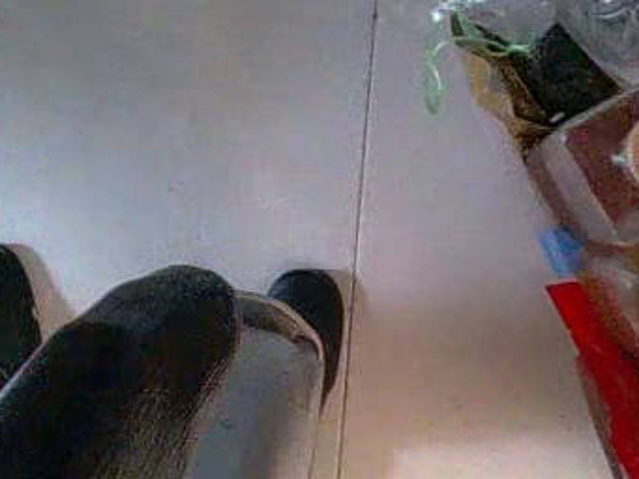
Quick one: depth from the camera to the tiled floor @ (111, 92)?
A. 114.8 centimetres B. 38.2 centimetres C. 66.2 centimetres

C. 66.2 centimetres

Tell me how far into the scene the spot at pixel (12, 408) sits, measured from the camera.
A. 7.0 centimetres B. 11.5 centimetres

A. 7.0 centimetres

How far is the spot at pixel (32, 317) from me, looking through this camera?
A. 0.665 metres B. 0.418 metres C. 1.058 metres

A. 0.665 metres

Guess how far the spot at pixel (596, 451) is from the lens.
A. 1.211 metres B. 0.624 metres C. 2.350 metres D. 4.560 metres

B. 0.624 metres

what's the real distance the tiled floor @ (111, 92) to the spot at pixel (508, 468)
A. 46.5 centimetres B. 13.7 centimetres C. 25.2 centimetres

A. 46.5 centimetres

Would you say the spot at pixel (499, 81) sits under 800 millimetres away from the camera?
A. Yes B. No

A. Yes

